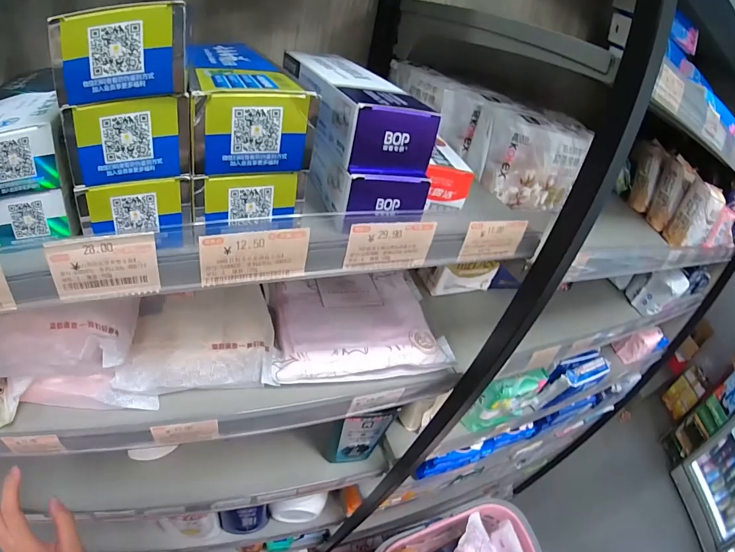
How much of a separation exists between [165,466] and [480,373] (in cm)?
42.9

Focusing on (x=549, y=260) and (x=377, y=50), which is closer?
(x=549, y=260)

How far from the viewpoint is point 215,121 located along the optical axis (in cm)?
15.5

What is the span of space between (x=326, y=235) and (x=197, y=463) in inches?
16.74

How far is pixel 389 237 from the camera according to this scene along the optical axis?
228mm

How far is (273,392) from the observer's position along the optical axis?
1.086ft

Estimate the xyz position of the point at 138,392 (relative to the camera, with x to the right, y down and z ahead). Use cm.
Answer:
(-17.9, 9.2, 27.6)

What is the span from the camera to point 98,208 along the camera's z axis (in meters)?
0.155

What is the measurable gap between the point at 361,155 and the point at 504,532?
907mm

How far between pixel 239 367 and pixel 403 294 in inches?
8.08

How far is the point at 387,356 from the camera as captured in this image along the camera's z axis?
375 millimetres

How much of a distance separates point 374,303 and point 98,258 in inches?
11.72

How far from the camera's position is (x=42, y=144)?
133mm

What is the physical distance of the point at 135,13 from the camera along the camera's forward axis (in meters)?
0.110

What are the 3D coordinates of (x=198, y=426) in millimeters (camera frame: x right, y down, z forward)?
(-132, 121, 289)

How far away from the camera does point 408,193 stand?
22.6cm

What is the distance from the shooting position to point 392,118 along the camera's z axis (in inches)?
7.78

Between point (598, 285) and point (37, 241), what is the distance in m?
0.720

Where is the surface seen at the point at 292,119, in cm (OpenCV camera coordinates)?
(-3.1, -7.0, 16.9)
